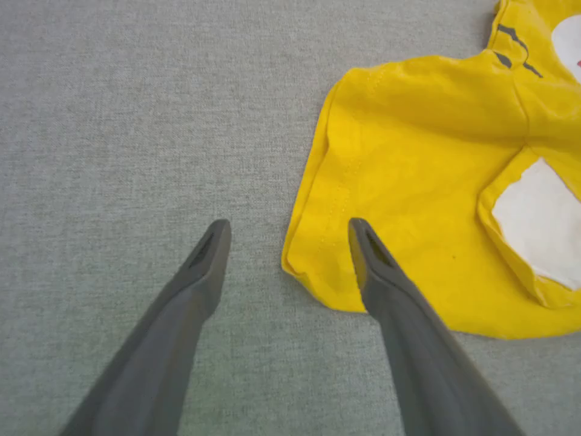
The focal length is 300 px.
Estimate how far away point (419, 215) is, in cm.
14.7
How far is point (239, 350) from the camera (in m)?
0.12
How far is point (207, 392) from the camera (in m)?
0.12
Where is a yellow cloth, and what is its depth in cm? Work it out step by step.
Position in the image: (439, 125)
Edge pixels: (474, 57), (474, 333)
Size in pixels = 333 − 57 = 276 px
True size ≈ 13.8 cm
Depth = focal length × true size / size in pixels = 300 × 13.8 / 276 = 15.0 cm
